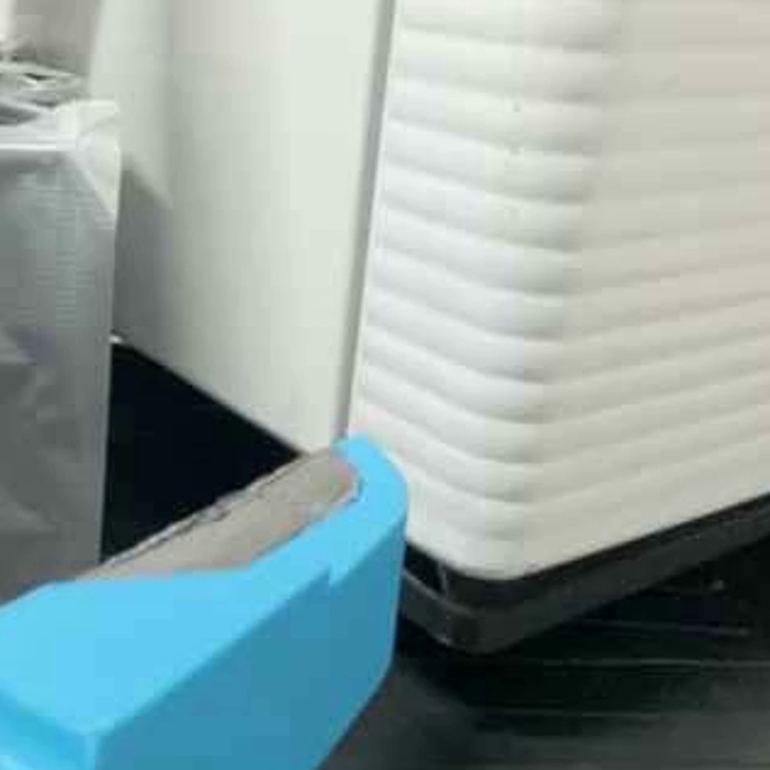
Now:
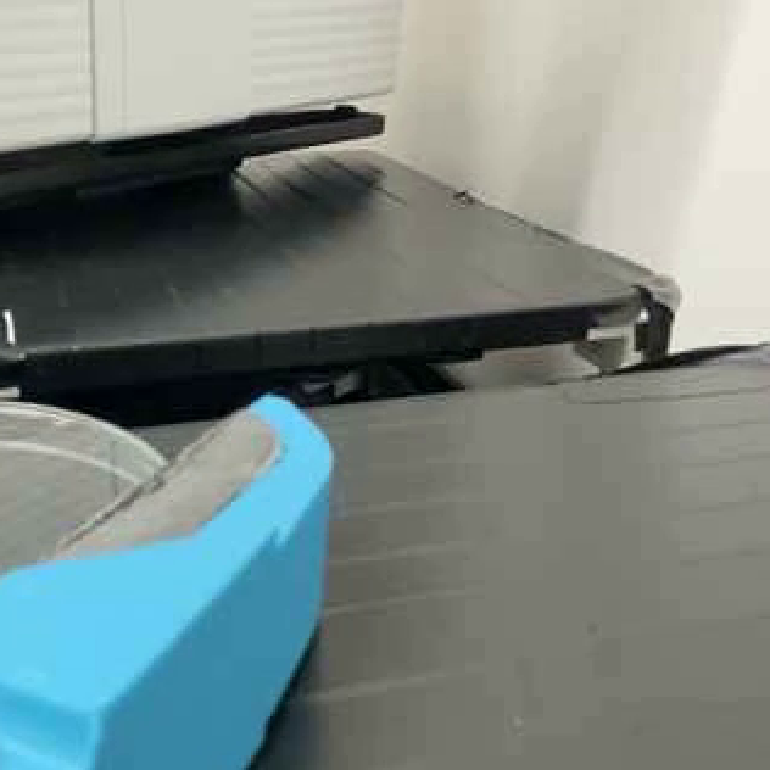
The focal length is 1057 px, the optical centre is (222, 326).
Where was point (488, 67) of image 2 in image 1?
out of view
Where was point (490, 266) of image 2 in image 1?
out of view
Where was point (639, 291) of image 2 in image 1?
out of view
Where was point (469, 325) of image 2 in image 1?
out of view
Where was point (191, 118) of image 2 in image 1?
out of view
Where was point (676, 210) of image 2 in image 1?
out of view
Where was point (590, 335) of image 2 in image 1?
out of view
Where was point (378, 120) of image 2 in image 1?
out of view
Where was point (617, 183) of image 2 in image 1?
out of view
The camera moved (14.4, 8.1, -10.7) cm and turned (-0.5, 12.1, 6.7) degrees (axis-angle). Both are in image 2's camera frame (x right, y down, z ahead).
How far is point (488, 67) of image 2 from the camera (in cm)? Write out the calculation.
Match in image 1: out of view, so can't triangulate
Estimated depth ≈ 46.6 cm
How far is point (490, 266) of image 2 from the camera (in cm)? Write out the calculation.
Match in image 1: out of view, so can't triangulate
Estimated depth ≈ 34.9 cm
